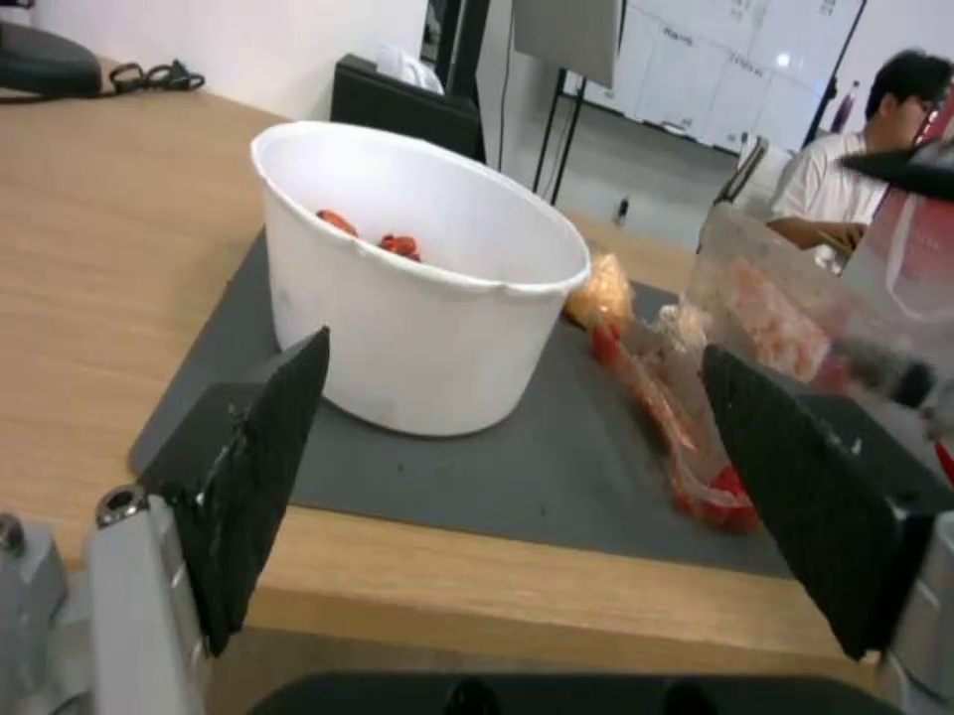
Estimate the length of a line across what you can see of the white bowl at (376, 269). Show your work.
True size ≈ 17.8 cm
Edges: (265, 214), (541, 351)
Apparent size = sqrt((541 - 265)^2 + (351 - 214)^2) = 308 px
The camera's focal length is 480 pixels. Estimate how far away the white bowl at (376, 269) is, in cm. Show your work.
Depth = focal length * true size / apparent size = 480 * 17.8 / 308 = 27.7 cm
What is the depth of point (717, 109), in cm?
296.5
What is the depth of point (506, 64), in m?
2.764
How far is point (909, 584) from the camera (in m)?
0.074
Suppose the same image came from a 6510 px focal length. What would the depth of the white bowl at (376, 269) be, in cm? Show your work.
Depth = focal length * true size / apparent size = 6510 * 17.8 / 308 = 376.2 cm
